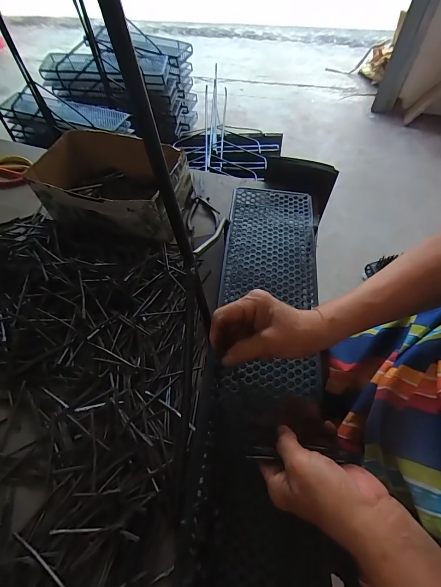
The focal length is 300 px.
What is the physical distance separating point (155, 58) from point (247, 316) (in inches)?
76.79

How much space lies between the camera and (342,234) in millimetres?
1488

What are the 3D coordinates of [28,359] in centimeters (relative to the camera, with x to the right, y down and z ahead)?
(-29.9, 10.3, 46.0)

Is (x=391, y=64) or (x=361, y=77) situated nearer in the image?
(x=391, y=64)

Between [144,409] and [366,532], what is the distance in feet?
0.94

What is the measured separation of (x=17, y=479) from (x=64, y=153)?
1.979 feet

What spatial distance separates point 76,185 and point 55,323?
1.217 feet

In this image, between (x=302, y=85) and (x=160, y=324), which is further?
(x=302, y=85)

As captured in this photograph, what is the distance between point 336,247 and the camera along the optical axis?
1.47 meters

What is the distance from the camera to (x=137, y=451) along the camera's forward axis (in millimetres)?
381

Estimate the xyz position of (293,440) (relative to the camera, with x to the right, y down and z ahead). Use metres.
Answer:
(0.069, 0.139, 0.280)

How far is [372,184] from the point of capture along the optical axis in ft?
5.17

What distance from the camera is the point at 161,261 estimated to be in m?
0.56

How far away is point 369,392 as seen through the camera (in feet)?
1.36

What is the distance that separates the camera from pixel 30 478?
0.39 m

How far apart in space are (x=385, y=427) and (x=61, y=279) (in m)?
0.52

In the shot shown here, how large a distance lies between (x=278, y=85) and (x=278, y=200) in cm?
235.3

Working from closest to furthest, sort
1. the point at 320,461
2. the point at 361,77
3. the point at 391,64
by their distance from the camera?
the point at 320,461 → the point at 391,64 → the point at 361,77

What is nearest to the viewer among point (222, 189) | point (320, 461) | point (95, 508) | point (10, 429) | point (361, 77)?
point (320, 461)

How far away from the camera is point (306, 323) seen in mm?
295

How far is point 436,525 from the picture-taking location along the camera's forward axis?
244 millimetres

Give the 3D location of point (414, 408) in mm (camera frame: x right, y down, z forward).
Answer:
(200, 119, 306)

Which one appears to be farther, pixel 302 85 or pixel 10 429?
pixel 302 85
